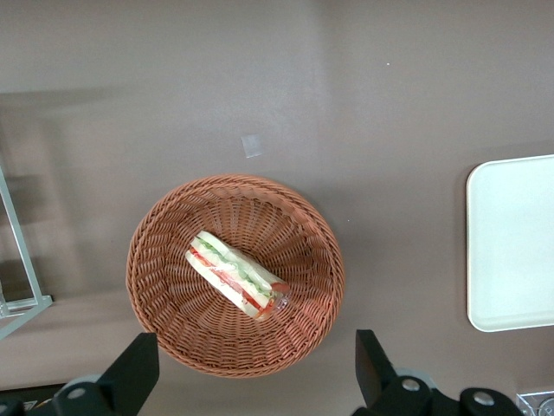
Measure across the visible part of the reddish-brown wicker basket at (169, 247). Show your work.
Real size ≈ 29.4 cm
Edge pixels: (166, 195), (306, 355)
Size in the image = √((306 − 166)² + (355 − 195)²) = 213 px
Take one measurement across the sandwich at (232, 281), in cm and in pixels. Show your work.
Real size ≈ 5.6 cm
Edge pixels: (223, 295), (249, 257)
Size in the image = √((249 − 223)² + (295 − 257)²) = 46 px
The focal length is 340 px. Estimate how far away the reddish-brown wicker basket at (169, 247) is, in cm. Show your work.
Depth = focal length × real size / size in the image = 340 × 29.4 / 213 = 46.9 cm
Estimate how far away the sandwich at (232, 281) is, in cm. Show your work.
Depth = focal length × real size / size in the image = 340 × 5.6 / 46 = 41.4 cm
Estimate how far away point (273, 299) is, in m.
0.40
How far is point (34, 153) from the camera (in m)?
0.48
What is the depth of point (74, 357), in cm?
54.3
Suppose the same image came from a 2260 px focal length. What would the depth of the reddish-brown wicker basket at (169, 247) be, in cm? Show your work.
Depth = focal length × real size / size in the image = 2260 × 29.4 / 213 = 311.9 cm
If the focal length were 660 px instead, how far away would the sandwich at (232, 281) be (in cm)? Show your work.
Depth = focal length × real size / size in the image = 660 × 5.6 / 46 = 80.3 cm
